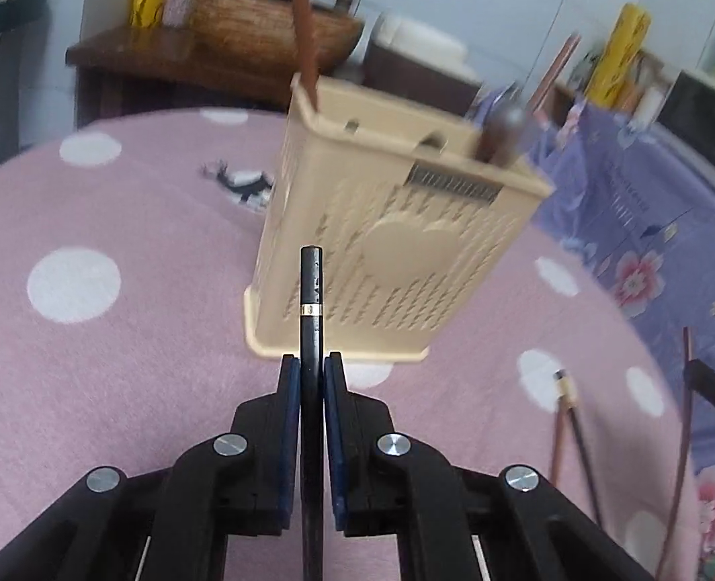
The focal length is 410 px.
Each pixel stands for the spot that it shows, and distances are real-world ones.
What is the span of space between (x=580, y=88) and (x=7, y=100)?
1.598m

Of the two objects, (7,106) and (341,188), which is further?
(7,106)

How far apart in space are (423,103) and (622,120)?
622 mm

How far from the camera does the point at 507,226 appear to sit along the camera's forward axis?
0.713ft

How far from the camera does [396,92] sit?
0.703 meters

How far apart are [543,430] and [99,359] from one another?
1.046 feet

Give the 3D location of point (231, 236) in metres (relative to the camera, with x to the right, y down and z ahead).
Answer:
(-0.102, -0.043, 0.323)

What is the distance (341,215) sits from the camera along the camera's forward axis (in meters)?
0.187

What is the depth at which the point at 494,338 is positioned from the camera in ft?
1.153

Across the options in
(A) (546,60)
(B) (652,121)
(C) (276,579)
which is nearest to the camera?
(C) (276,579)

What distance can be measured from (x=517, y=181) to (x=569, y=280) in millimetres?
369

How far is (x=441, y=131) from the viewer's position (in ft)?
0.779

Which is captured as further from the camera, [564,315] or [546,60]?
[546,60]

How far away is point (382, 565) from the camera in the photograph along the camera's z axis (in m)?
0.182

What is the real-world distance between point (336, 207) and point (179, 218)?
0.630 ft

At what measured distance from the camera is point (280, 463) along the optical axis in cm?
7.5

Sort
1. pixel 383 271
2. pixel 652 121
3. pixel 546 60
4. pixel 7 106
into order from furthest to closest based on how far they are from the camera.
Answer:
pixel 546 60 > pixel 652 121 > pixel 7 106 > pixel 383 271

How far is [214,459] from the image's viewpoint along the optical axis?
71 mm

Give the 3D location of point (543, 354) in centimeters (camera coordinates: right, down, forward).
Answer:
(17.8, 6.3, 36.2)

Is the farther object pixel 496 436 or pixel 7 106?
pixel 7 106

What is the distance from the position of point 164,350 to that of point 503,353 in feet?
0.881

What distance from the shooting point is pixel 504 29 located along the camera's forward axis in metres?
1.024

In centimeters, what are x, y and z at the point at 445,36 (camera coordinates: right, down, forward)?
(17.2, -45.4, 63.5)
